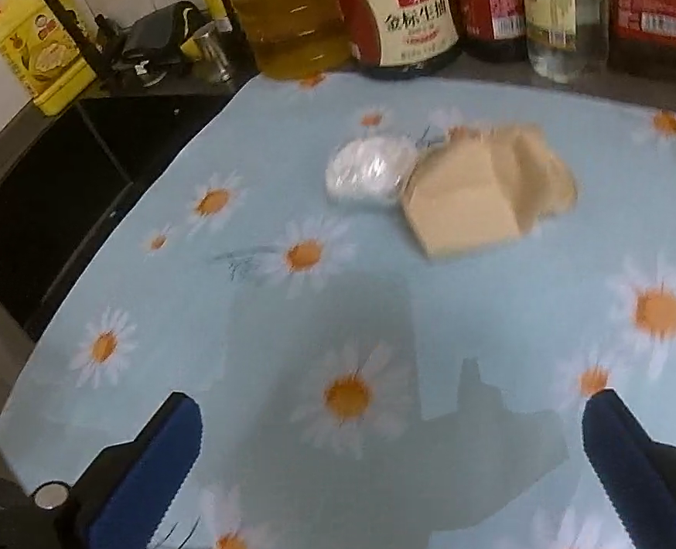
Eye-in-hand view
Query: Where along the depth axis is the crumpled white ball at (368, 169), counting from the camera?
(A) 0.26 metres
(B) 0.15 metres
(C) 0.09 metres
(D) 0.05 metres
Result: (A)
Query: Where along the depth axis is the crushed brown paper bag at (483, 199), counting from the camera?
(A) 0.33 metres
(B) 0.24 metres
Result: (B)
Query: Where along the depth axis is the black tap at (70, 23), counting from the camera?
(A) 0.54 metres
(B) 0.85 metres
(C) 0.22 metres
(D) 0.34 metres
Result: (A)
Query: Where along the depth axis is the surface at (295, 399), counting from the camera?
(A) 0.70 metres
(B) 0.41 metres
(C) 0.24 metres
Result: (C)
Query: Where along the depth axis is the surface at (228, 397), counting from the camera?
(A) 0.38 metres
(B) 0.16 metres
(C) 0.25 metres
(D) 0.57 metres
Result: (C)
